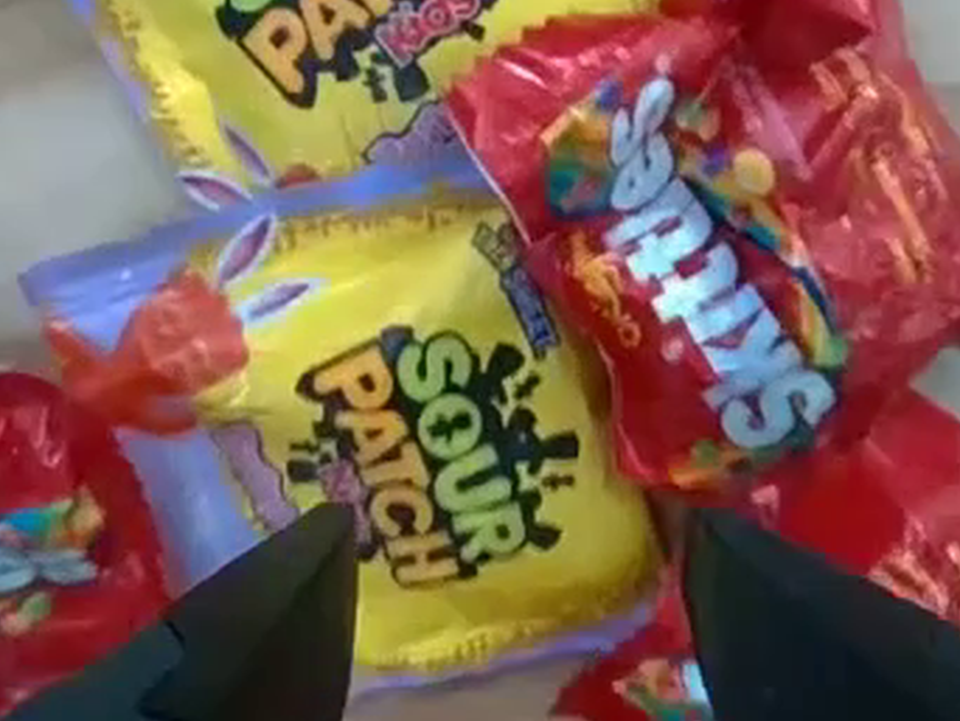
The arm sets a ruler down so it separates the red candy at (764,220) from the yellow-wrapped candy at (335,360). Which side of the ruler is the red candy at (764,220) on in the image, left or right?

right

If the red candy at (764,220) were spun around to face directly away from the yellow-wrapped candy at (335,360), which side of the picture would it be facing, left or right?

right

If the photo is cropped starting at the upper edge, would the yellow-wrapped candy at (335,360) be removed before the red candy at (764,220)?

no

